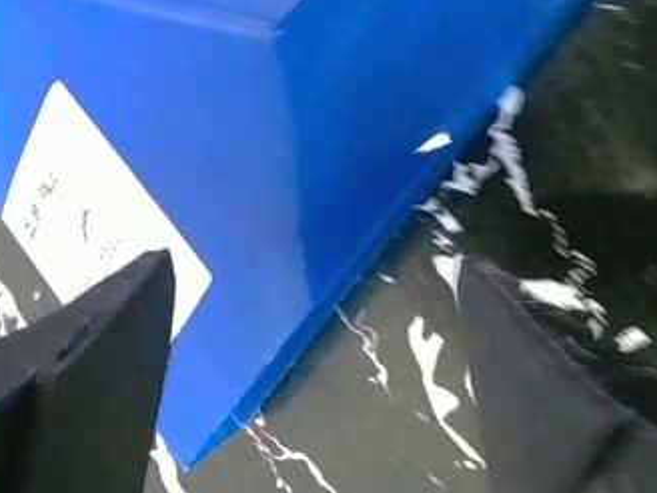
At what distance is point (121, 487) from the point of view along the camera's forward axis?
11.9cm

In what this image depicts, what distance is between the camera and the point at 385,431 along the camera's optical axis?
7.40 inches

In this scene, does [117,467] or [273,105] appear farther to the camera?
[273,105]

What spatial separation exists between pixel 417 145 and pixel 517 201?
24 millimetres

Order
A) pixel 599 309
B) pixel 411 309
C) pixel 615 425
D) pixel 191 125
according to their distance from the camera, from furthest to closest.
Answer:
pixel 191 125 > pixel 411 309 > pixel 599 309 > pixel 615 425

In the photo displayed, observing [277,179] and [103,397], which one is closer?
[103,397]

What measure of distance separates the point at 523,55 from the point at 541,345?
0.064m

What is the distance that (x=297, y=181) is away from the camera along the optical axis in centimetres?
18.1

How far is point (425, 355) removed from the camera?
0.576 feet

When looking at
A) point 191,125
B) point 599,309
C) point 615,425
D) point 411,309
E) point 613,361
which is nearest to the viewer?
point 615,425

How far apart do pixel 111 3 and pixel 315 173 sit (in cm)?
7.9

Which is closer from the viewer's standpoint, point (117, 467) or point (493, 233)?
point (117, 467)

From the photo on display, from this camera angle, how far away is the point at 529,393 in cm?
10.5

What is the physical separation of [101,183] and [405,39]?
0.109 m

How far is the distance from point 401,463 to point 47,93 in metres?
0.147

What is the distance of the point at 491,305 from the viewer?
12.7 centimetres

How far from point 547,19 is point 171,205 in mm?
112

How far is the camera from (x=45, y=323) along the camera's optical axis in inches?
4.21

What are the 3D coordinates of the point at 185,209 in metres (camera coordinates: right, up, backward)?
(-0.038, 0.010, -0.206)

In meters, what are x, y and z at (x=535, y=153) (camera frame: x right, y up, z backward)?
(0.040, 0.018, -0.148)

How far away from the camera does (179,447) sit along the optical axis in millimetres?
229

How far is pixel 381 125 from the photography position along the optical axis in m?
0.164

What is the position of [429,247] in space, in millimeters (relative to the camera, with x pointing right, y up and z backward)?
(22, 0, -168)
